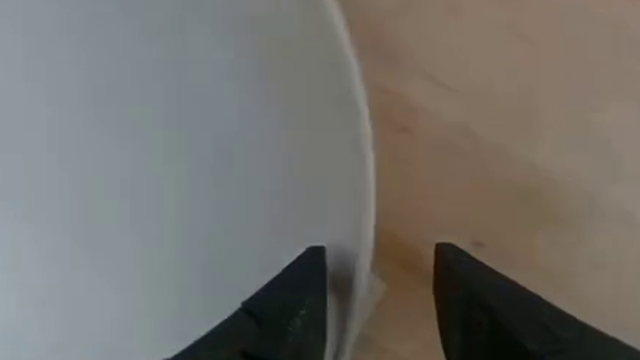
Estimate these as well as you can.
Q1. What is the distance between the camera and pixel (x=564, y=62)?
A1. 11 cm

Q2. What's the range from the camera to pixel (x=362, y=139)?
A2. 12 cm

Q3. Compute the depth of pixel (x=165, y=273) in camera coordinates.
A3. 14 cm

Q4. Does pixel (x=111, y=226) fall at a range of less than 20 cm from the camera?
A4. yep

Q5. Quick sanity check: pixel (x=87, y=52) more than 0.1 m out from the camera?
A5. yep

